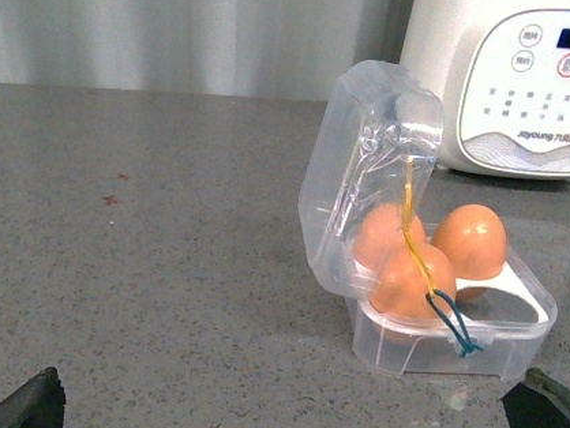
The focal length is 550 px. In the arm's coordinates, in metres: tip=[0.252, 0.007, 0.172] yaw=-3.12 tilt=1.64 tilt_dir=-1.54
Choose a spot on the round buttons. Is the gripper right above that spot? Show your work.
Round buttons: pixel (531, 34)
Where the gripper would land: below the image
Offset right in the image ≈ 0.223 m
Offset up in the image ≈ 0.387 m
Image right, in the arm's axes = (cos(yaw), sin(yaw)) = (cos(-3.12), sin(-3.12)) = (-1.000, -0.022)
Image up, in the arm's axes = (-sin(yaw), cos(yaw)) = (0.022, -1.000)
Move = offset right * image right + offset up * image up = 0.223 * (-1.000, -0.022) + 0.387 * (0.022, -1.000) = (-0.214, -0.392) m
Target = tip + move = (0.252, 0.007) + (-0.214, -0.392) = (0.038, -0.385) m
Length of the move = sqrt((-0.214)^2 + (-0.392)^2) = 0.447 m
Lined up (within 0.02 m)? 0.447 >= 0.02, so no
